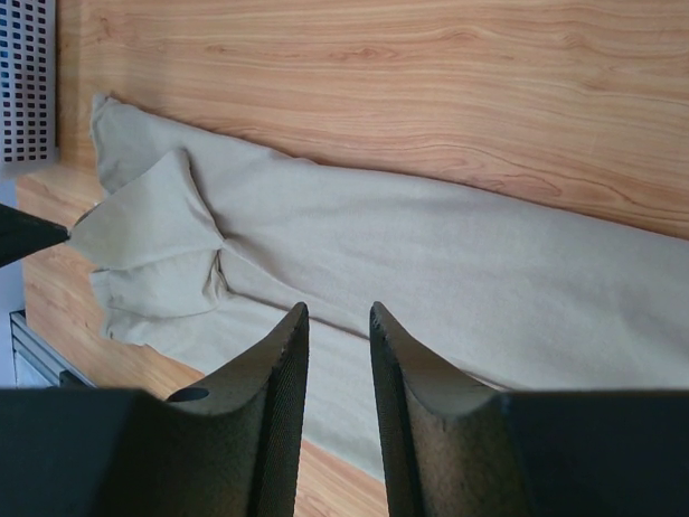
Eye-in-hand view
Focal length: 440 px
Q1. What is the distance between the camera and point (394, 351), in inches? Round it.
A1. I'd say 4 in.

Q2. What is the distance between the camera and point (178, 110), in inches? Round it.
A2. I'd say 16 in.

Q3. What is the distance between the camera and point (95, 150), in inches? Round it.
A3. I'd say 18 in.

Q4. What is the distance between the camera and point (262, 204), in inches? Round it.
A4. I'd say 14 in.

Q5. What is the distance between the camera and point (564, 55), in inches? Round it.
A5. I'd say 8 in.

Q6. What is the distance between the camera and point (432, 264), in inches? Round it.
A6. I'd say 11 in.

